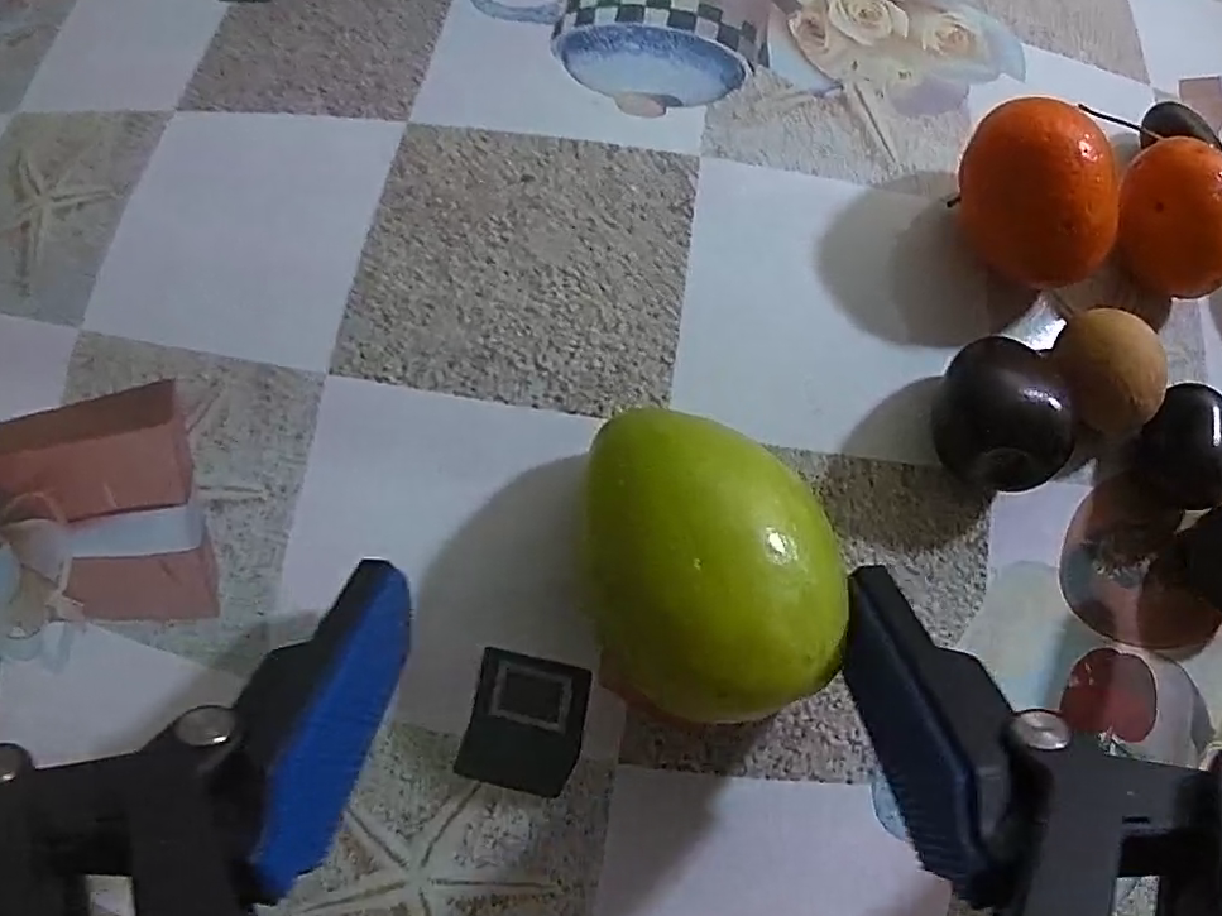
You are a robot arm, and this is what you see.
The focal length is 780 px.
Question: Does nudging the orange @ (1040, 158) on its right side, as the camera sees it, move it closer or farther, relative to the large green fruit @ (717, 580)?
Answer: closer

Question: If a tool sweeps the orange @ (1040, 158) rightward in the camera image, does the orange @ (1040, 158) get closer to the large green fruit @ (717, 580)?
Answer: no

